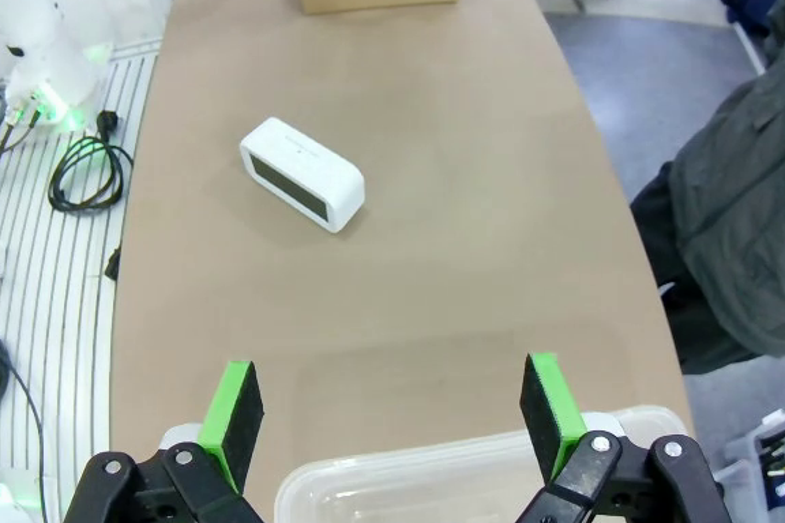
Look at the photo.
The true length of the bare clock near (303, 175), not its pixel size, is 140 millimetres.
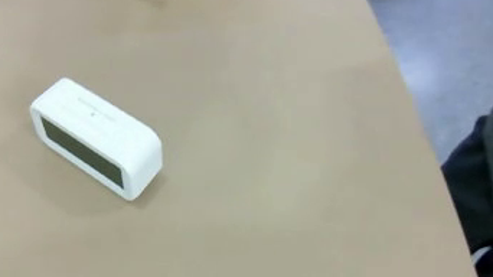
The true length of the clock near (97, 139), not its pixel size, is 140 millimetres.
